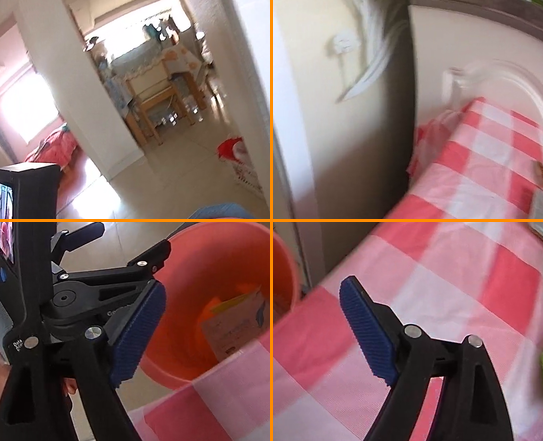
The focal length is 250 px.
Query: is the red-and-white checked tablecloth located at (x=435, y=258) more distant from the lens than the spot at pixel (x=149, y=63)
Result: nope
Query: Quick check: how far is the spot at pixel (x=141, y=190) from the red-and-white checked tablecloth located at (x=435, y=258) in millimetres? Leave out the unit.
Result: 1705
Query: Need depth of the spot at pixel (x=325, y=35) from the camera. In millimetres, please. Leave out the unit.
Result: 310
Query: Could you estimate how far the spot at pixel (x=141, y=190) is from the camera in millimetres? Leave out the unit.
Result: 1503
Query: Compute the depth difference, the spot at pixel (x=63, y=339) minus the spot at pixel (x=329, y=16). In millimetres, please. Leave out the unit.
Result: -204
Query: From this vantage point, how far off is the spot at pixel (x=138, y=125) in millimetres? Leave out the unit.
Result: 1908
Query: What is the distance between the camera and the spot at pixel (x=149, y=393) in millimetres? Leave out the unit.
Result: 633
